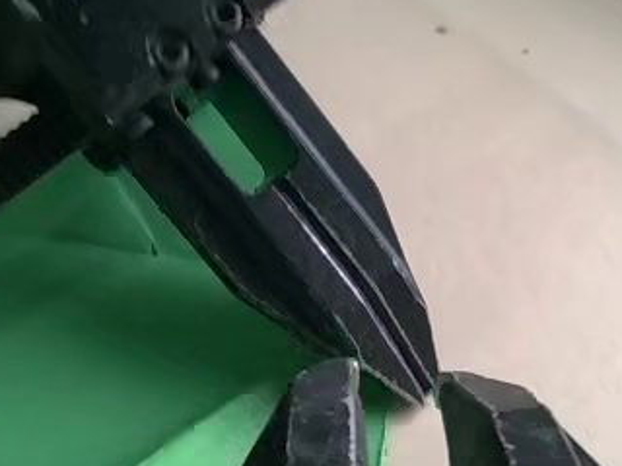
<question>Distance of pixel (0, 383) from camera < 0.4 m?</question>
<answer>Yep.</answer>
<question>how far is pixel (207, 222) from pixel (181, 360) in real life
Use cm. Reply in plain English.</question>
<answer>The 3D distance between pixel (181, 360) and pixel (207, 222) comes to 3.3 cm.</answer>
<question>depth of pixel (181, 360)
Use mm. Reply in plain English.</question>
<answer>Pixel (181, 360) is at a depth of 154 mm.</answer>
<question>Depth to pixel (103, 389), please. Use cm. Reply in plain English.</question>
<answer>Looking through the camera, pixel (103, 389) is about 14.9 cm away.</answer>
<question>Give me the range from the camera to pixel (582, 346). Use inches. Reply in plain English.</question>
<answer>From the viewpoint of this photo, pixel (582, 346) is 6.0 in away.</answer>
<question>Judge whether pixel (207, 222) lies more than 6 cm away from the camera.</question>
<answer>Yep.</answer>
